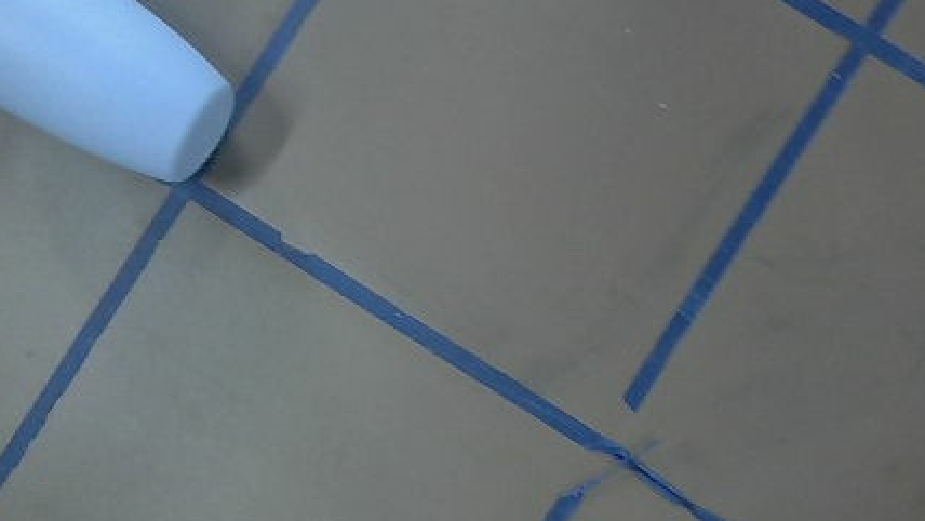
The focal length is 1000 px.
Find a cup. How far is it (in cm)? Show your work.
Position in the image: (48, 39)
Endpoints: (48, 130), (134, 1)
Apparent size = sqrt((134 - 48)**2 + (130 - 1)**2) = 155 px
Actual size ~ 7.0 cm
Distance from the camera = focal length * actual size / apparent size = 1000 * 7.0 / 155 = 45.2 cm
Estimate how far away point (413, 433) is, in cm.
49.6
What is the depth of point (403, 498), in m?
0.496
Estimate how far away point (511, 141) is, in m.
0.497
